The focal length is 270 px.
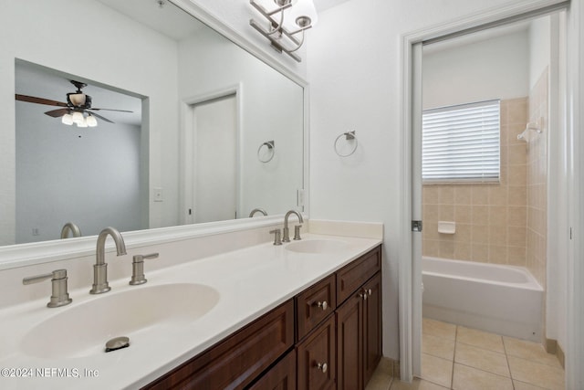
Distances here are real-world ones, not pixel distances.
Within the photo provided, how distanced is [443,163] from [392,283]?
5.86 ft

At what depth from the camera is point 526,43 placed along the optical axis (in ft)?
8.16

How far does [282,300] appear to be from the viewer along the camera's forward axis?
795 mm

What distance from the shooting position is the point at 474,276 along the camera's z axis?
2713mm

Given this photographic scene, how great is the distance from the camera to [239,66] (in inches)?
59.0

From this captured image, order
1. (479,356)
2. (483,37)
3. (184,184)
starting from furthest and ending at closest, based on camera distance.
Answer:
(483,37), (479,356), (184,184)

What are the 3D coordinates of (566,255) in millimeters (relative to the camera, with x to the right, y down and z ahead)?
(1445, 317, 1425)

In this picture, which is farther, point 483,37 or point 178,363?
point 483,37

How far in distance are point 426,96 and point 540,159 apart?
4.20ft

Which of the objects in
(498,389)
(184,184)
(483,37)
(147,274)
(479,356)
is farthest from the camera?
(483,37)

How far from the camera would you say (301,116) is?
2021 mm

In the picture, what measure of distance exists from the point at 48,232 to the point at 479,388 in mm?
2189

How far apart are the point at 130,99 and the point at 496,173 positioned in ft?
10.1

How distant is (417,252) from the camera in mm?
1649

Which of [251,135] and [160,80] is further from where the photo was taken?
[251,135]

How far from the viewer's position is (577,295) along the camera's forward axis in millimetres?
1269

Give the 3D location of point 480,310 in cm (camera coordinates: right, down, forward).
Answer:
(153, 94, 220)

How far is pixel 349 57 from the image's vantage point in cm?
186

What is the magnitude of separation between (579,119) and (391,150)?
85cm

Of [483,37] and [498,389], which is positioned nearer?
[498,389]

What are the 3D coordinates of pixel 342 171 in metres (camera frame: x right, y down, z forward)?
(0.35, -0.17, 1.89)

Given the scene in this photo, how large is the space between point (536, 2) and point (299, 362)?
1.95m

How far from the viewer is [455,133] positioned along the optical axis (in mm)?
2834
